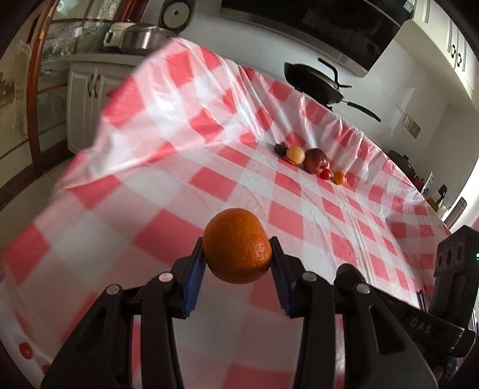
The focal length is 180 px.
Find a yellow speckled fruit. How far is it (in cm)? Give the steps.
Position in the image: (295, 154)
Endpoints: (295, 146), (295, 165)
Apparent size = 165 − 146 = 19 px
Real size ≈ 4.5 cm
Depth = focal length × real size ÷ apparent size = 180 × 4.5 ÷ 19 = 42.6 cm
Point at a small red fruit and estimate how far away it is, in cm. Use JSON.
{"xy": [325, 174], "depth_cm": 44.9}
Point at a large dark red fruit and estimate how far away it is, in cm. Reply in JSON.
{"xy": [315, 162], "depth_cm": 41.5}
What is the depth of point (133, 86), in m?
0.162
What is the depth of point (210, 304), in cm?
12.5
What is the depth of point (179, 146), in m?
0.250
